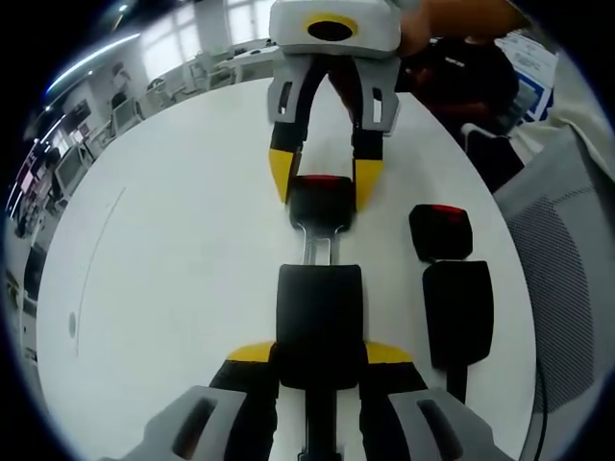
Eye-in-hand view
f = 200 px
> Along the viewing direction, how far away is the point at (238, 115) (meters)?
0.293 meters
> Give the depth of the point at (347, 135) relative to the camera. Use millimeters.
241 millimeters
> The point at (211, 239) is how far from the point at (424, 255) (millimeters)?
182 millimeters
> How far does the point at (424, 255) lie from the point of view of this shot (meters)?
0.146 meters
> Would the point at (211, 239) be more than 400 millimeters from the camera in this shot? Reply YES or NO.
NO
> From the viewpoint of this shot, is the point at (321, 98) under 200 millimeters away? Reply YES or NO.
NO
